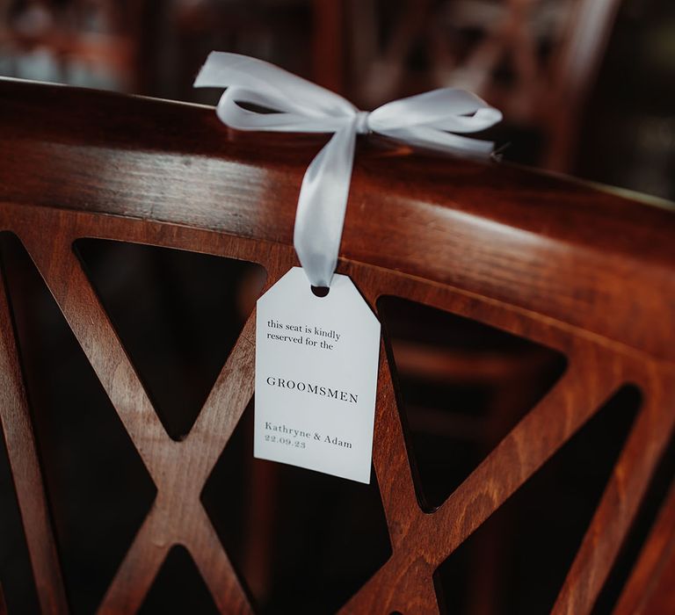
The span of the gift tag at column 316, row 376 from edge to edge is 2.1 inches.
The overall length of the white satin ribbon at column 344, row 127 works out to 5.2 inches.
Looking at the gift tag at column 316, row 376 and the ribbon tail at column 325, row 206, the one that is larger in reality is the gift tag.
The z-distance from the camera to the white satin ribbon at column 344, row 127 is 21.4 inches.
